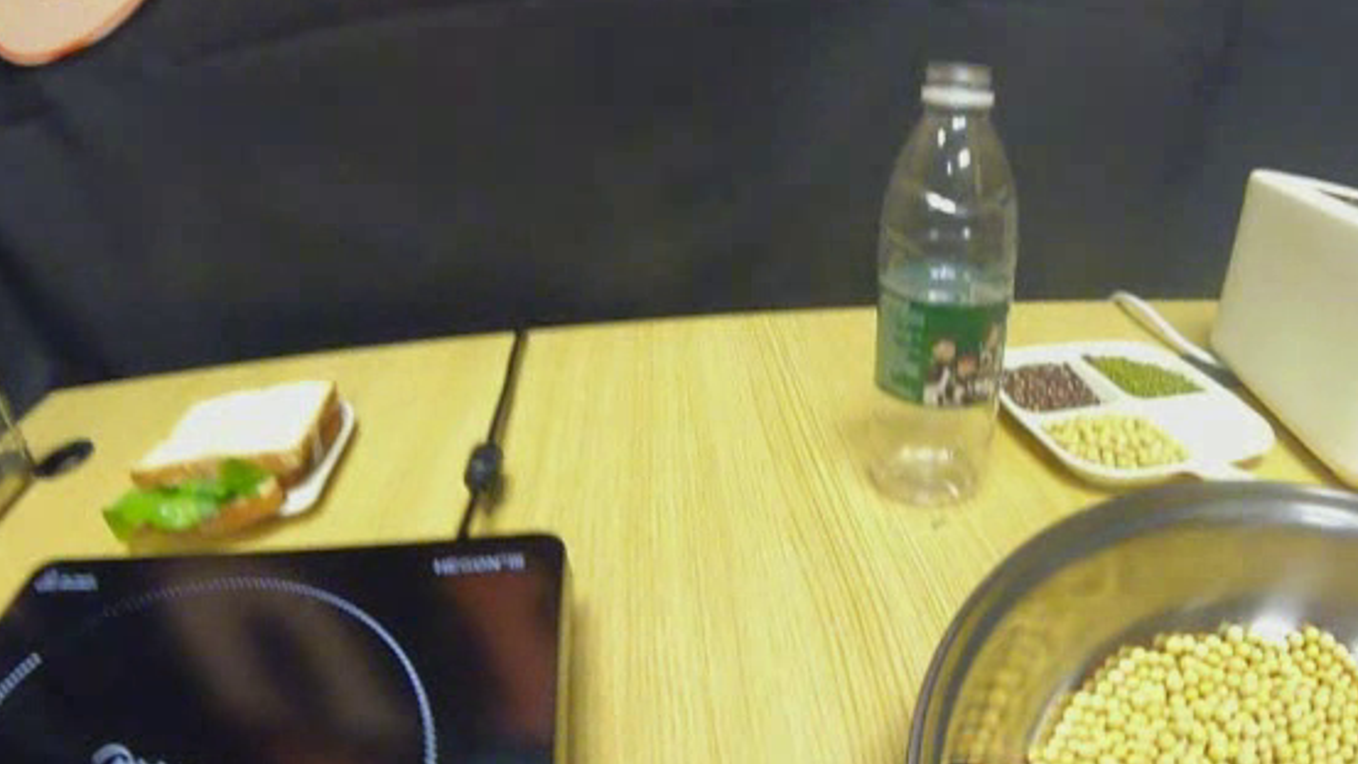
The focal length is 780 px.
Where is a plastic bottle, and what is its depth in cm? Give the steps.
Location: (944, 293)
Opposite edges: (877, 278), (1012, 288)
Size in pixels = √((1012 − 877)² + (288 − 278)²) = 135 px
True size ≈ 6.1 cm
Distance = focal length × true size / size in pixels = 780 × 6.1 / 135 = 35.2 cm
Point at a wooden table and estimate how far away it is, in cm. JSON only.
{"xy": [723, 539], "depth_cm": 37.3}
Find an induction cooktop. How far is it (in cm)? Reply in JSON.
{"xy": [232, 760], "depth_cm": 18.6}
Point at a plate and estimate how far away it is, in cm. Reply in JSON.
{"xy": [318, 477], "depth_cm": 40.7}
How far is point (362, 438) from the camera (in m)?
0.468
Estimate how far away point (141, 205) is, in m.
0.514
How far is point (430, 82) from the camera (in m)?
0.518
